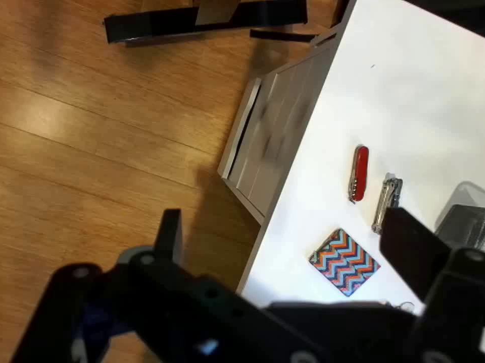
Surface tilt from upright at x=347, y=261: 89°
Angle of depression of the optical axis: 76°
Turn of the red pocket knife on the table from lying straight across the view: 87°
